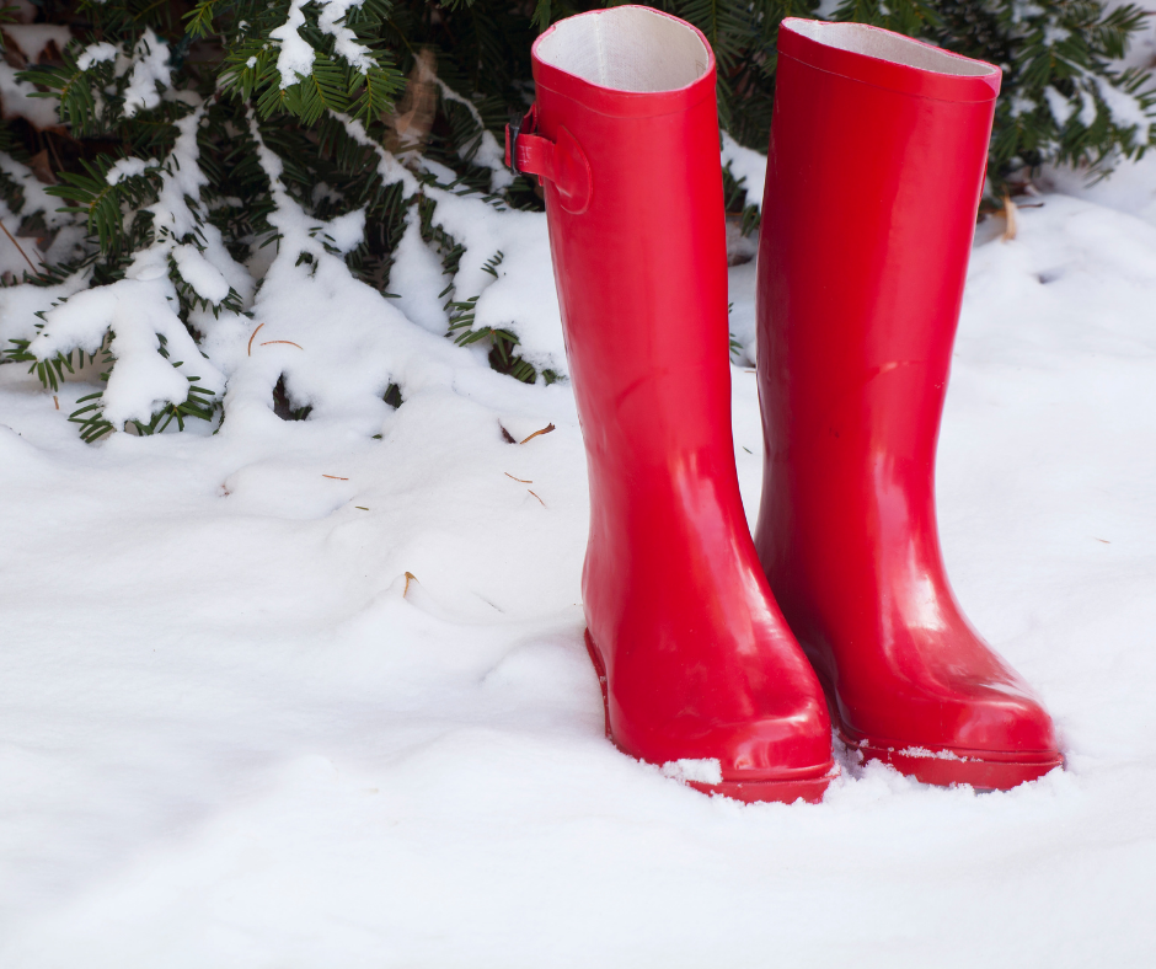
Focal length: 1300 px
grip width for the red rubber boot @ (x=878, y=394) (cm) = 9
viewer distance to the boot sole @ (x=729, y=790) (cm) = 62
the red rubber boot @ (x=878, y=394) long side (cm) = 38
